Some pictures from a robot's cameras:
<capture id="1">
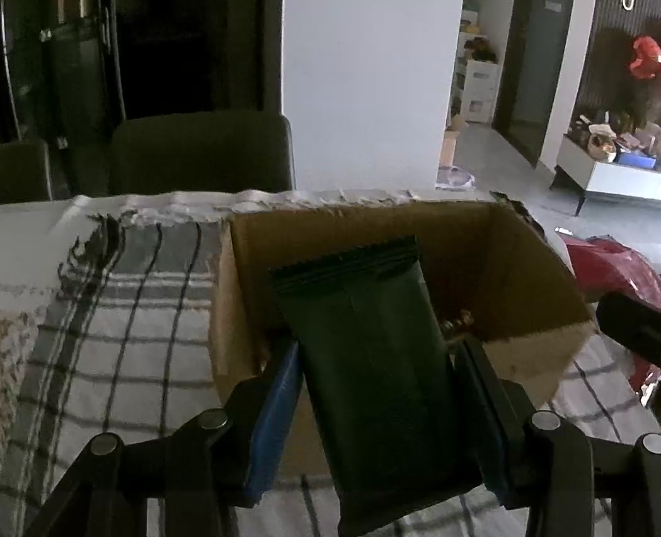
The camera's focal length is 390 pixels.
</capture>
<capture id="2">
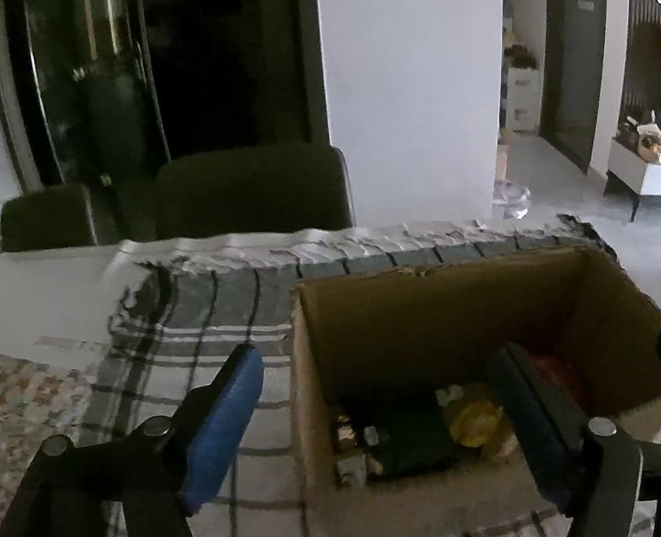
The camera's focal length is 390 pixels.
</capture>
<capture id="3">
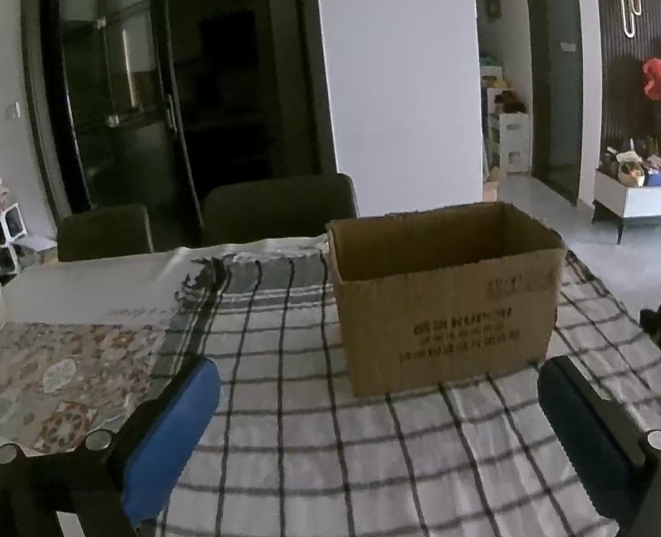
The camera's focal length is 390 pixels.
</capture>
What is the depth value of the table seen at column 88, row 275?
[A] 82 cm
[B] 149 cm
[A]
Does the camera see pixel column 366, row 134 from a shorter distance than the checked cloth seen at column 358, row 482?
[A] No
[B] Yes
[A]
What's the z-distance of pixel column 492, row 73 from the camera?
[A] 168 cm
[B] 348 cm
[B]
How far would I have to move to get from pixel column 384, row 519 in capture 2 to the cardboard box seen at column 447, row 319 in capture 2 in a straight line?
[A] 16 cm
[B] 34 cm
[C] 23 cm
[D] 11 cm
[A]
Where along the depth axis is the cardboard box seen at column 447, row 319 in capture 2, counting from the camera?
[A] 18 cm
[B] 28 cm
[B]
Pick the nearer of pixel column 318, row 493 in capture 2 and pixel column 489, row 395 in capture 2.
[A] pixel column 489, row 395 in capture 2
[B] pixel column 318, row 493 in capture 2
[B]
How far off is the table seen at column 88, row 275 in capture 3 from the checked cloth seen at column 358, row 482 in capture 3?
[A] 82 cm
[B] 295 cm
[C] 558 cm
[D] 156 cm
[A]
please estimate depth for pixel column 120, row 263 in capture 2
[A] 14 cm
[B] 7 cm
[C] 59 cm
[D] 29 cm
[C]
